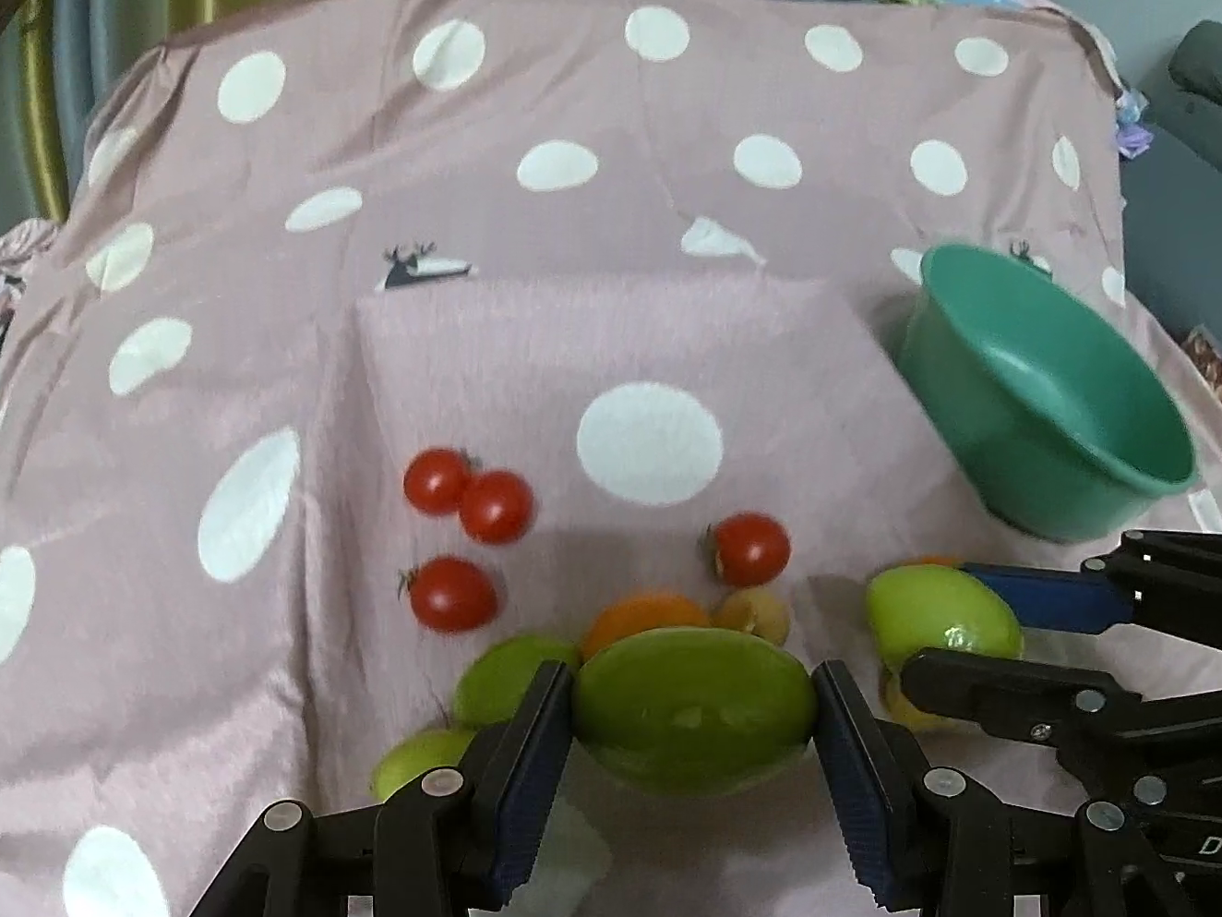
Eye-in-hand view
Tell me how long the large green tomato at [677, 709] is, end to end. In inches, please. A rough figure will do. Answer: 2 inches
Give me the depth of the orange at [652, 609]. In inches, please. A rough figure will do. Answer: 7 inches
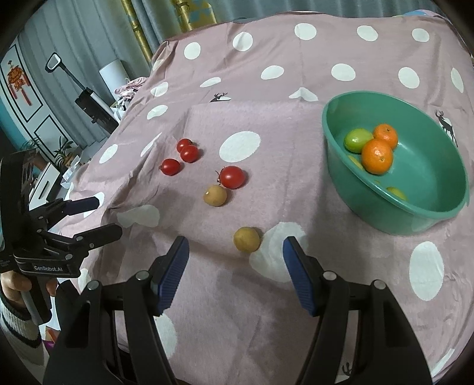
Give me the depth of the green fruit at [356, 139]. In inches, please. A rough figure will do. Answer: 8 inches
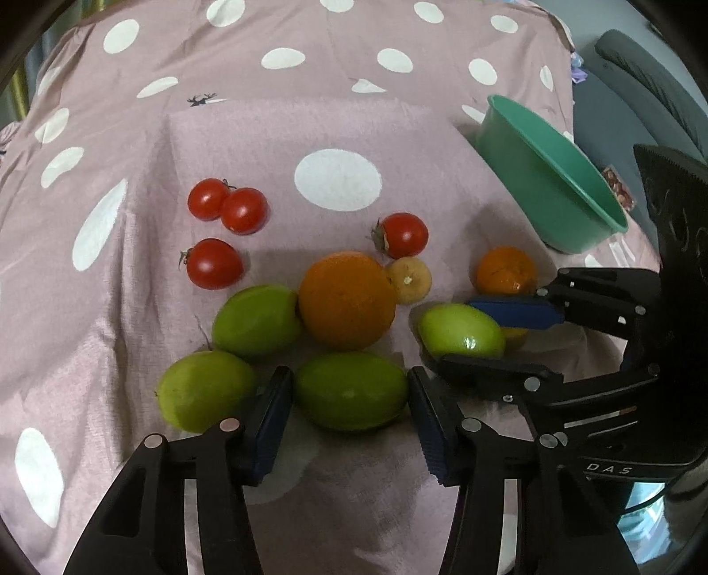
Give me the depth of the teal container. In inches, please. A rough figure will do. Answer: 6 inches
